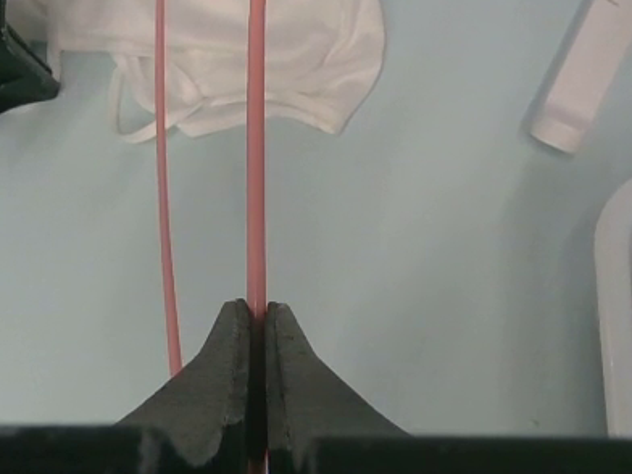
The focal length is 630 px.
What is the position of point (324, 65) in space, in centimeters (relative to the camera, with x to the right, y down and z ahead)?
(0.5, -10.8, 40.0)

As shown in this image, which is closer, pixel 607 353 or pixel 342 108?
pixel 607 353

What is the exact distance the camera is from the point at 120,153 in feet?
1.29

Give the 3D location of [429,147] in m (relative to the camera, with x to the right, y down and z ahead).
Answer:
(0.068, -0.054, 0.390)

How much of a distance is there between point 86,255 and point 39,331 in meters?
0.05

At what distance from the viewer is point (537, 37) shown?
1.317 ft

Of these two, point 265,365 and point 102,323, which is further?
point 102,323

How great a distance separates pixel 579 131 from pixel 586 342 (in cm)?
11.9

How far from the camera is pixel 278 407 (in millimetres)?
85

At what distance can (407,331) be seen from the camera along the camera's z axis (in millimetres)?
371

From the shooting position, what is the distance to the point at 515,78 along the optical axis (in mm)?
397

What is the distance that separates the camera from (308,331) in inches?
14.62

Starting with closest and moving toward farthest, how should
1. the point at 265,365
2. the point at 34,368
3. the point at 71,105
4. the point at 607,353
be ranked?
the point at 265,365, the point at 607,353, the point at 34,368, the point at 71,105

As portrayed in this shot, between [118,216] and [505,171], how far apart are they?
237 mm

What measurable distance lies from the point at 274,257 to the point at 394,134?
105 millimetres

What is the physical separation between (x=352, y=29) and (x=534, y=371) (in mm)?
234

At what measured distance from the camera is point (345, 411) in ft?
0.27

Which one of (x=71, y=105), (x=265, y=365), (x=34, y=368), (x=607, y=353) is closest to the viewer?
(x=265, y=365)

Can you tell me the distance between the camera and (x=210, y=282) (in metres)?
0.38

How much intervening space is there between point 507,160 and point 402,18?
0.11 meters

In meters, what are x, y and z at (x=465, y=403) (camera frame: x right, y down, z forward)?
(0.084, 0.094, 0.363)

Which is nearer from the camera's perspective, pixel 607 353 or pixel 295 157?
pixel 607 353

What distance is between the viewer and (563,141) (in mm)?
364
